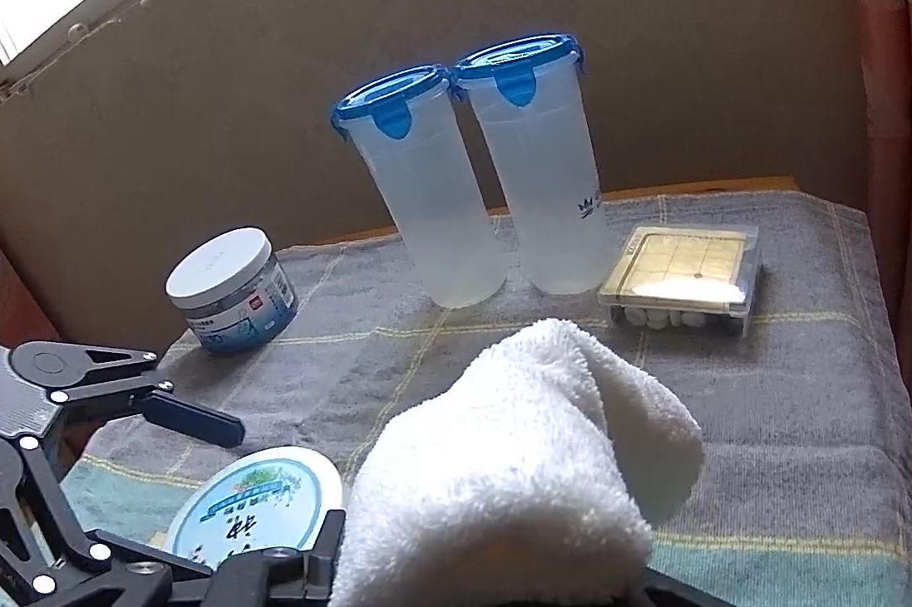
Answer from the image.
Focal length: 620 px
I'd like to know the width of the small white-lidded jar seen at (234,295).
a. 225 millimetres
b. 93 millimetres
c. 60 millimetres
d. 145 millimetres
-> b
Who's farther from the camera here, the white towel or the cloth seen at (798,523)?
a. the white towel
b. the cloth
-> b
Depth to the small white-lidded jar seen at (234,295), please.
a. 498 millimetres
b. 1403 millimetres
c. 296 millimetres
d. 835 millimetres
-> a
